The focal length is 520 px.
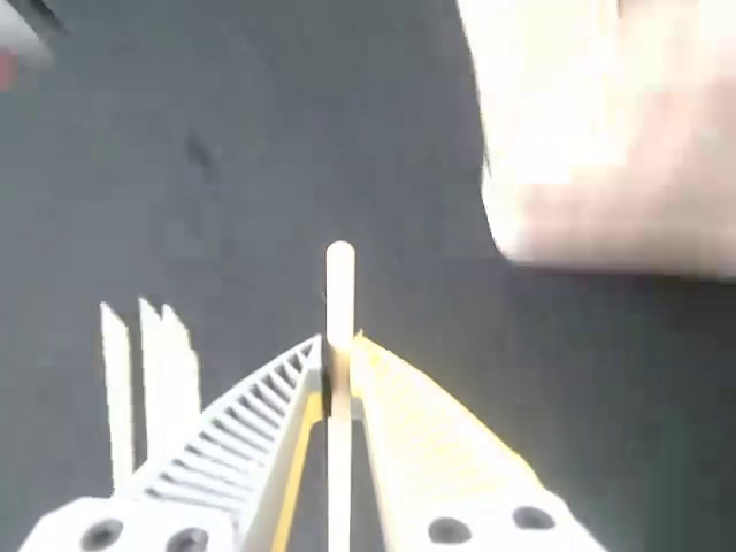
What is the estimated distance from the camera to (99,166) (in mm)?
370

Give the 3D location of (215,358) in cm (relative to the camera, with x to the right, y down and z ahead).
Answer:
(-8.5, 5.4, 31.7)

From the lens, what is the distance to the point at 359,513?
27.5 cm

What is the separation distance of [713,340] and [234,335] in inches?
10.00

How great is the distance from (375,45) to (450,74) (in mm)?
53

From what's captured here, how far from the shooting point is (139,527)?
7.0cm

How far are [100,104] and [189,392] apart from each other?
221 mm

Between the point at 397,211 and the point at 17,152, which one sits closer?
the point at 397,211

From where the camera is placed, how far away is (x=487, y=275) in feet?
0.936

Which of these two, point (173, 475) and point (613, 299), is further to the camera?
point (613, 299)

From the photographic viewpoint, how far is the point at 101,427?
32.6 centimetres

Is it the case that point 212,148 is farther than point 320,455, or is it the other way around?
point 212,148

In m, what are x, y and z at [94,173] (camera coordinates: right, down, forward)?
(-0.183, -0.068, 0.370)

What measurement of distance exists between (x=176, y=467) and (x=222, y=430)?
1.2 cm

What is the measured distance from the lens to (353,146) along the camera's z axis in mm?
322

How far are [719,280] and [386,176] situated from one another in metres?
0.178

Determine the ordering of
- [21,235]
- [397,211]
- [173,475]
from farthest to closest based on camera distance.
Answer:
[21,235] > [397,211] > [173,475]

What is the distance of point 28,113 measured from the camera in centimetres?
39.8

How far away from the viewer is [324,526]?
0.279 meters

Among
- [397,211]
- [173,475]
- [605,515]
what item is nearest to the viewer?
[173,475]

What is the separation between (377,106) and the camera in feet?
1.059

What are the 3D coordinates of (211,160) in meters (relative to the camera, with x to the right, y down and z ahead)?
(-0.096, -0.072, 0.347)

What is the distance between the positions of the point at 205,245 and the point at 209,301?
37 mm
